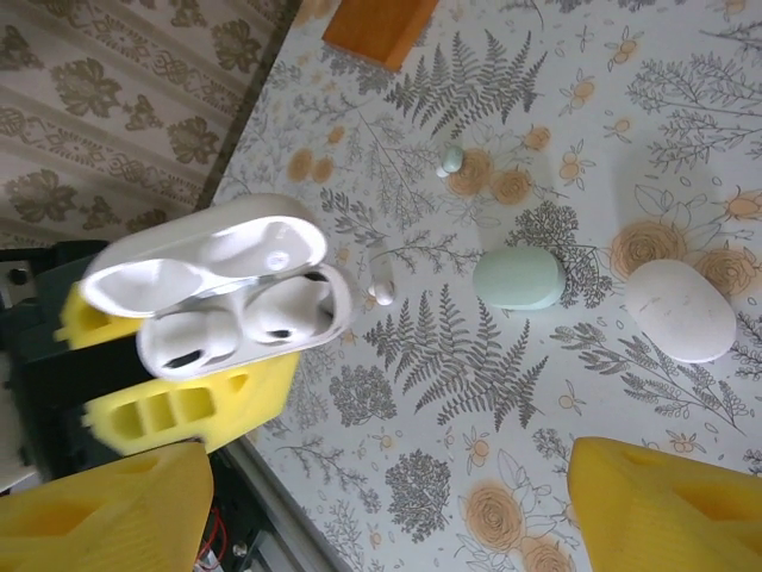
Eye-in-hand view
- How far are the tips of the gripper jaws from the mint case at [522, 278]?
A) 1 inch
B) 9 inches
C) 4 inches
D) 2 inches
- B) 9 inches
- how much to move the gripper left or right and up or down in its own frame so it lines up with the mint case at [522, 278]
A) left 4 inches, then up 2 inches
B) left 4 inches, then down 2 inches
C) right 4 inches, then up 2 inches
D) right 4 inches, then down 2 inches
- D) right 4 inches, then down 2 inches
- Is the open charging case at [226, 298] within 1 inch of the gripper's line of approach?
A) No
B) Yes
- A) No
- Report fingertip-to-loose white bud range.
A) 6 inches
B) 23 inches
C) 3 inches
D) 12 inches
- D) 12 inches
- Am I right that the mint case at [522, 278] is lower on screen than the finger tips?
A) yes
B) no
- B) no
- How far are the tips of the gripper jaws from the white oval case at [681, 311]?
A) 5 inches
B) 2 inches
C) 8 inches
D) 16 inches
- C) 8 inches
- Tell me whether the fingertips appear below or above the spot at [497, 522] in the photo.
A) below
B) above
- B) above
